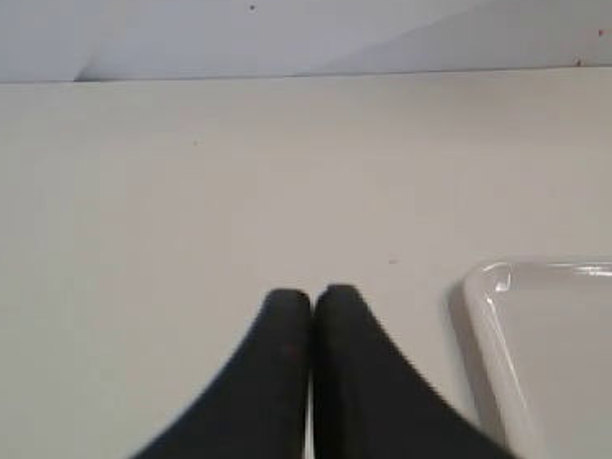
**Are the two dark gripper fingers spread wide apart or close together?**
The gripper fingers are close together, nearly shut.

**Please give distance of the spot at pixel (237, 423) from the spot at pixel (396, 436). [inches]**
0.6 inches

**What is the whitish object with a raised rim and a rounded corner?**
A tray

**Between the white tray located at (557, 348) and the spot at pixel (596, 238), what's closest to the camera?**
the white tray located at (557, 348)

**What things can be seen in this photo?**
A pale tabletop, part of a whitish tray, and the dark fingers of a gripper are in view.

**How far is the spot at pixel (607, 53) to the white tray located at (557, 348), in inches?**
14.5 inches

